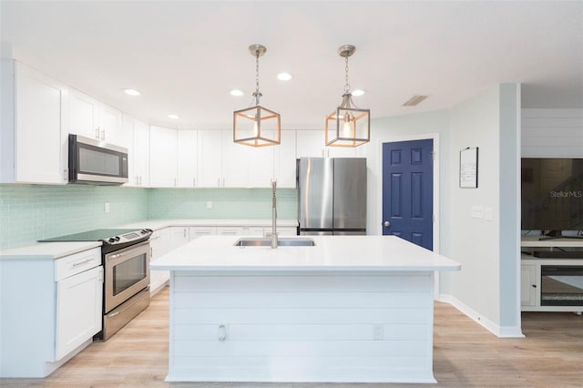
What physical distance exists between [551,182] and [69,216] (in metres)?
5.24

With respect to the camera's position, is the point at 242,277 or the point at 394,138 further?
the point at 394,138

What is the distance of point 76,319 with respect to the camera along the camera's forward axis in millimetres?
2307

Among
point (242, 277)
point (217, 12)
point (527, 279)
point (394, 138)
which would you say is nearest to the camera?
point (217, 12)

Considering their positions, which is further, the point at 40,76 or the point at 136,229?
the point at 136,229

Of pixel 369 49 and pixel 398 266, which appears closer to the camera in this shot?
pixel 398 266

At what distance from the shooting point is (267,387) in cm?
200

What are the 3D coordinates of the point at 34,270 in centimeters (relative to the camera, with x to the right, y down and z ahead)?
(-187, 56, 212)

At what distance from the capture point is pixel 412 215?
3.86 metres

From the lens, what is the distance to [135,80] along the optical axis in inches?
108

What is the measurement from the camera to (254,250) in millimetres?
2184

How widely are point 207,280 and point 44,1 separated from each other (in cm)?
191

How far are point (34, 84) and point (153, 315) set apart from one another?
2.44 meters

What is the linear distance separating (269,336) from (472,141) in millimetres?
2915

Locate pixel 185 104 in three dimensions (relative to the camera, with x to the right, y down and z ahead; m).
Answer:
(-1.26, -1.06, 3.46)

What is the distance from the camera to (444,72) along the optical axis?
100 inches

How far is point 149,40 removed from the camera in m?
2.01

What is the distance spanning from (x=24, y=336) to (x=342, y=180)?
3.39m

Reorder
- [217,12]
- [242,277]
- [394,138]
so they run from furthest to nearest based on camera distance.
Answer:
[394,138] → [242,277] → [217,12]

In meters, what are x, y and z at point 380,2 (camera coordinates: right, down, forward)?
(0.49, -1.06, 1.62)

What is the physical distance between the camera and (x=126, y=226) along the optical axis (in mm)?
3807

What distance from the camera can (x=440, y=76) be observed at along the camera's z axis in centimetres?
262

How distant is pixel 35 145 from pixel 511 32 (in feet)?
11.6
